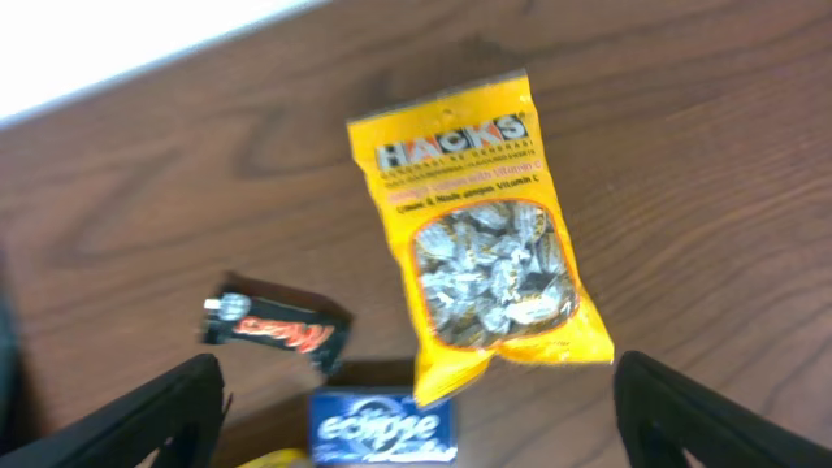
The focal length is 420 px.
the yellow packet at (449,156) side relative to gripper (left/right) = right
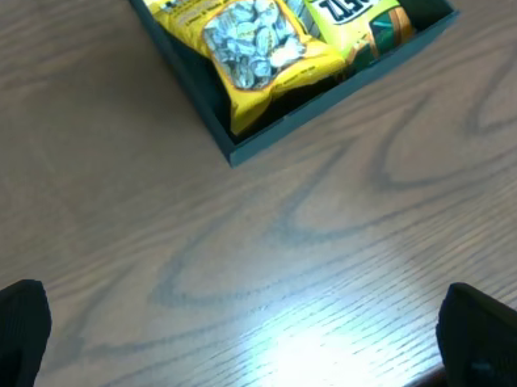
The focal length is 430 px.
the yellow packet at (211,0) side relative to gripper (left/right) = left
